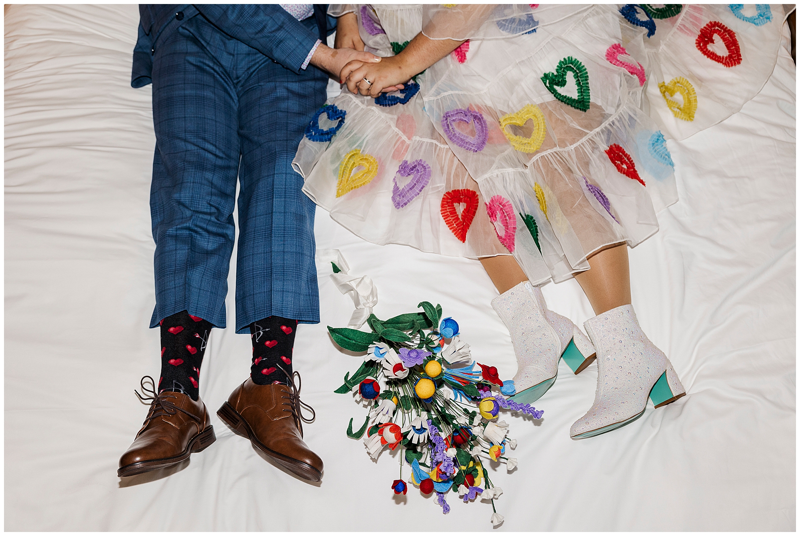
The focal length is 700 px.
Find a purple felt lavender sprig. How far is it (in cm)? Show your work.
Pixel: (518, 406)
Edges: (494, 398), (542, 414)
Size in pixels = sqrt((542 - 494)^2 + (414 - 398)^2) = 51 px
Real size ≈ 10.4 cm
Depth = focal length * real size / size in pixels = 700 * 10.4 / 51 = 142.7 cm
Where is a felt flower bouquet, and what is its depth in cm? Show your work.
Pixel: (430, 404)
Edges: (369, 316), (502, 519)
Size in pixels = sqrt((502 - 369)^2 + (519 - 316)^2) = 243 px
Real size ≈ 48.5 cm
Depth = focal length * real size / size in pixels = 700 * 48.5 / 243 = 139.7 cm
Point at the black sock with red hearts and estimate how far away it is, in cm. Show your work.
Pixel: (182, 353)
Edges: (178, 392), (186, 311)
Size in pixels = sqrt((186 - 178)^2 + (392 - 311)^2) = 81 px
Real size ≈ 19.6 cm
Depth = focal length * real size / size in pixels = 700 * 19.6 / 81 = 169.4 cm
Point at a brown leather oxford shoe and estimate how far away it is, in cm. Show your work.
Pixel: (273, 425)
Edges: (237, 387), (321, 478)
Size in pixels = sqrt((321 - 237)^2 + (478 - 387)^2) = 124 px
Real size ≈ 28.8 cm
Depth = focal length * real size / size in pixels = 700 * 28.8 / 124 = 162.6 cm
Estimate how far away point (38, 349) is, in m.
1.712
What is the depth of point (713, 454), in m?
1.534
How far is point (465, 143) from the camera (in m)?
1.726
